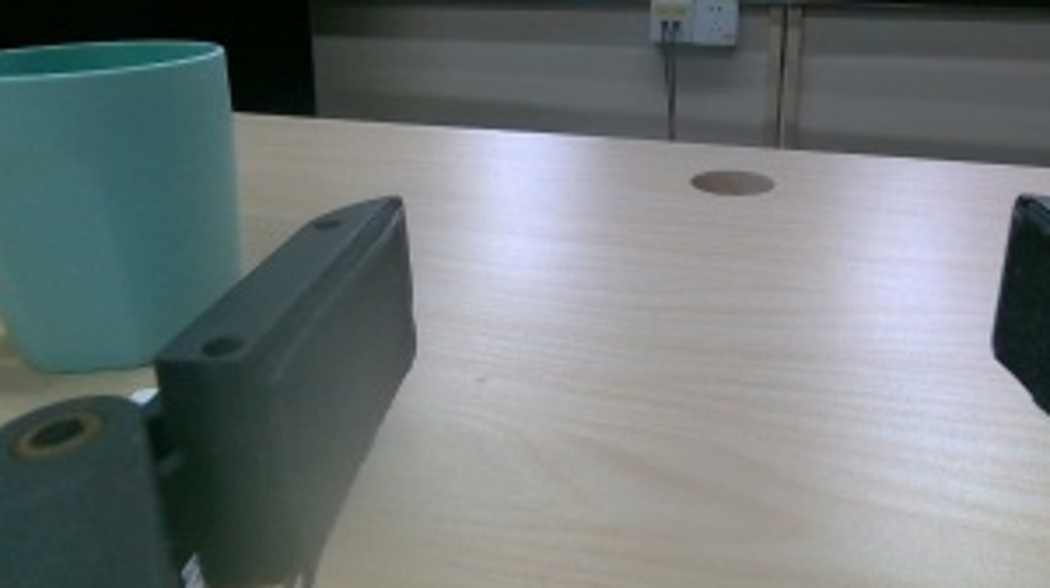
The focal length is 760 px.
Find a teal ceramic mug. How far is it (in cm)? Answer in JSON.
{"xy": [75, 131], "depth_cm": 22.2}
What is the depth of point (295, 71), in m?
1.37
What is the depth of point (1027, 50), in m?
1.36
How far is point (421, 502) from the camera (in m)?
0.20
